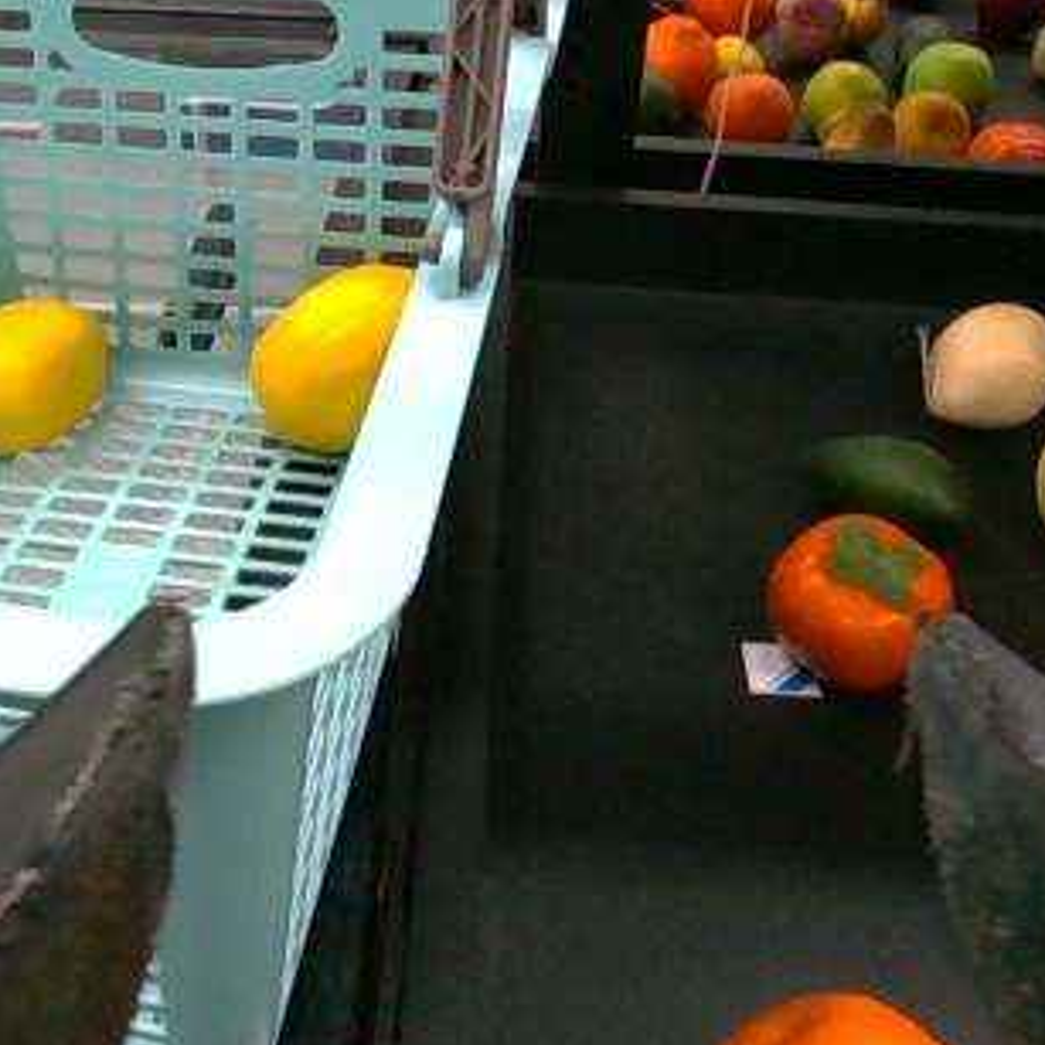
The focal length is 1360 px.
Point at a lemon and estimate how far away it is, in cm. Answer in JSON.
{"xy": [25, 369], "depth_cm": 52.9}
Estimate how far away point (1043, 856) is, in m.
0.08
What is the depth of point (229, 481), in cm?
53.5
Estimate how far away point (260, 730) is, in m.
0.23
